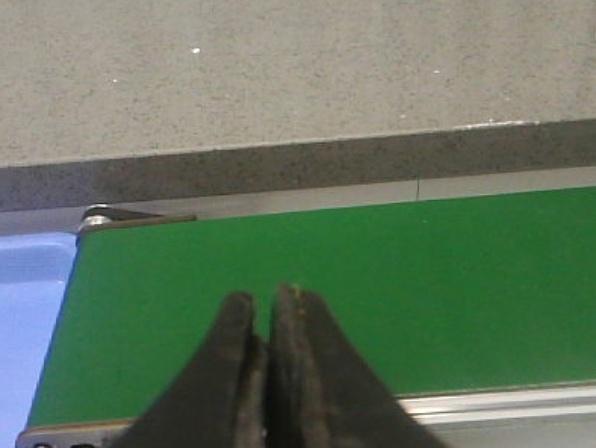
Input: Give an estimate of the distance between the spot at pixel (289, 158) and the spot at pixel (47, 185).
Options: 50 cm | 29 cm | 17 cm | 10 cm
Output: 17 cm
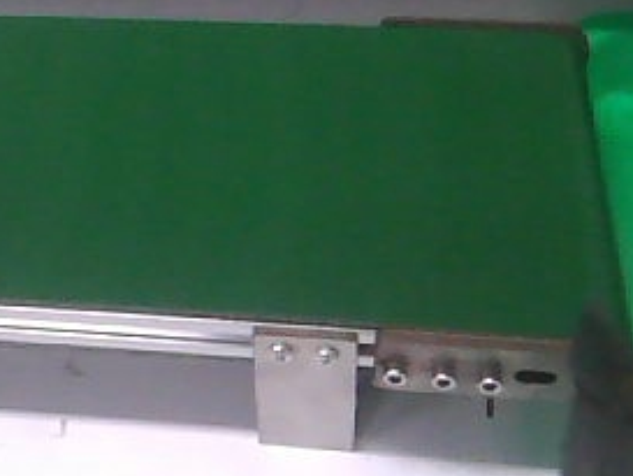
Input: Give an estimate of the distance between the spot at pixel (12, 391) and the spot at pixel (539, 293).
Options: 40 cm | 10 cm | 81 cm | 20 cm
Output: 20 cm
